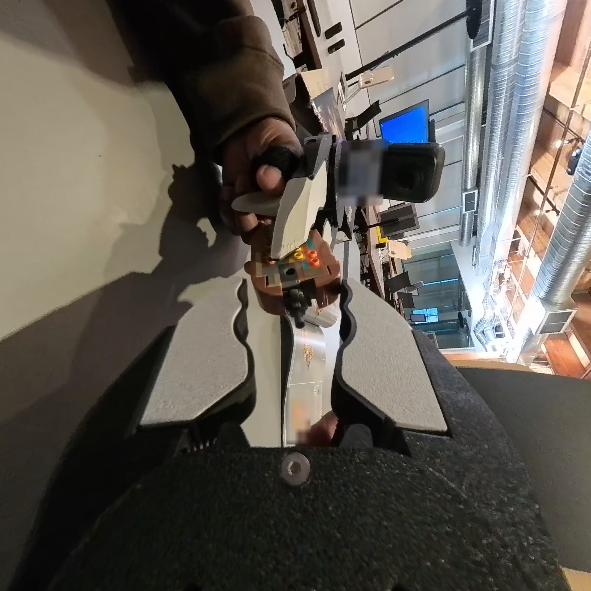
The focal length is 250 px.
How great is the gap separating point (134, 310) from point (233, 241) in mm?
132

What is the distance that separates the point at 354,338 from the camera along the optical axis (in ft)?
0.290

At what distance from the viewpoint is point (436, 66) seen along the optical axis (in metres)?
4.568

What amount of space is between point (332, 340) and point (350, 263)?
0.354 metres

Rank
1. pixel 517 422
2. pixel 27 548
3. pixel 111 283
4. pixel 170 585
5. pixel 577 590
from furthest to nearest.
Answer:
pixel 517 422 → pixel 577 590 → pixel 111 283 → pixel 27 548 → pixel 170 585

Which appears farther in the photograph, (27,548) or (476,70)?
(476,70)

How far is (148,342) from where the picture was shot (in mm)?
168

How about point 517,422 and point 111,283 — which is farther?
point 517,422

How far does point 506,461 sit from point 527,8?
536.2 centimetres

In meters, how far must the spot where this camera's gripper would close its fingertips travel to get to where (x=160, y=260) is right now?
0.111

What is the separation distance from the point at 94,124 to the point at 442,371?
0.234 meters

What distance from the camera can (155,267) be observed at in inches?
7.14

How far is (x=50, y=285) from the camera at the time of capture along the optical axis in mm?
127

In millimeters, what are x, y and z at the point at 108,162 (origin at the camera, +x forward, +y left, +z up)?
(163, 123, 88)

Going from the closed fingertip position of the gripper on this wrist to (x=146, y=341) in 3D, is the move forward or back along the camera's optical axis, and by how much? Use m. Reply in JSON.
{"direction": "forward", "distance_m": 0.022}

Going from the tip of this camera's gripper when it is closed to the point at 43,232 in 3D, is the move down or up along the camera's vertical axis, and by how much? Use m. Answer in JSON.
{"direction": "up", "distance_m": 0.024}

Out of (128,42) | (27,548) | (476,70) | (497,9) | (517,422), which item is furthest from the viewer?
(476,70)

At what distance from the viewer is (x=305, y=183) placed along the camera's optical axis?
152 millimetres

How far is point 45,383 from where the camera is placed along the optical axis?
120mm

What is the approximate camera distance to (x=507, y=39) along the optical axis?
133.87 inches

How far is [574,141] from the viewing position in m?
3.300

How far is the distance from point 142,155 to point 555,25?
5.188 metres

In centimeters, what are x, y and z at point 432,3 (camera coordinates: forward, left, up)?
(392.6, -216.1, 462.8)

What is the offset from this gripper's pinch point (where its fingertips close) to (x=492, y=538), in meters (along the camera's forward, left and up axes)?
(-0.102, -0.034, -0.050)

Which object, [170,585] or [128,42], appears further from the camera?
[128,42]

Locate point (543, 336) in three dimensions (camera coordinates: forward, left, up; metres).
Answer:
(3.926, -3.926, -0.656)

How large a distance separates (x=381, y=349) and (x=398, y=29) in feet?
20.728
